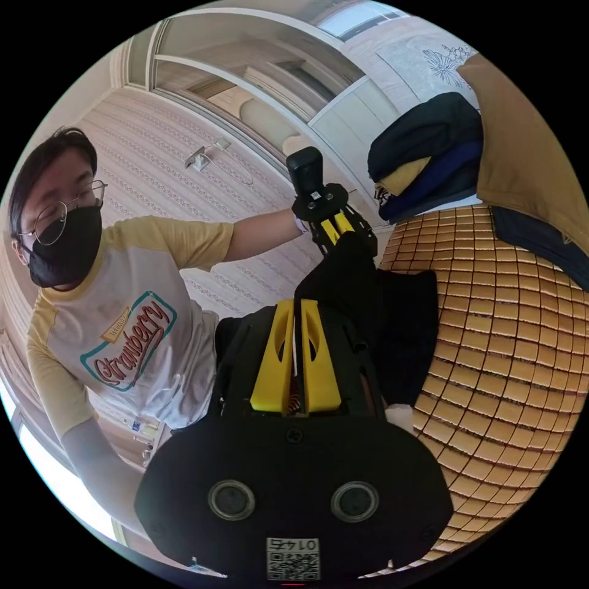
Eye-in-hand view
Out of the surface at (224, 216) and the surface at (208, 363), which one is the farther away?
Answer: The surface at (224, 216)
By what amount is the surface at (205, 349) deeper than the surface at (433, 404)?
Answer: Roughly 19.7 cm
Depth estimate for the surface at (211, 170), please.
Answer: Roughly 93.2 cm
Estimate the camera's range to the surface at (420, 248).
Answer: Roughly 30.7 cm
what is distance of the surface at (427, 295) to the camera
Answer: Roughly 25.1 cm
